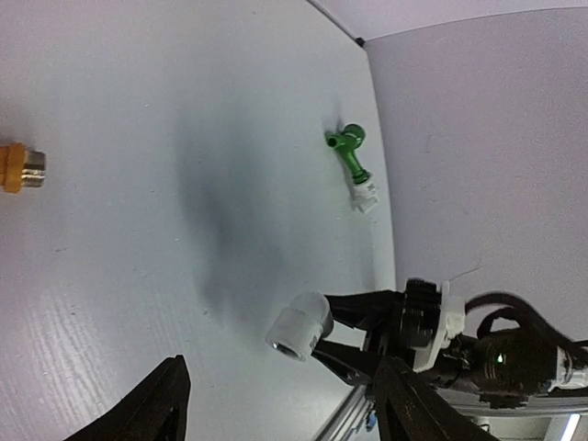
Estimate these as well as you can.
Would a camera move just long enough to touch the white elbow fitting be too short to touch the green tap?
Yes.
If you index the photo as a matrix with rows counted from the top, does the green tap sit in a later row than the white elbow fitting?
No.
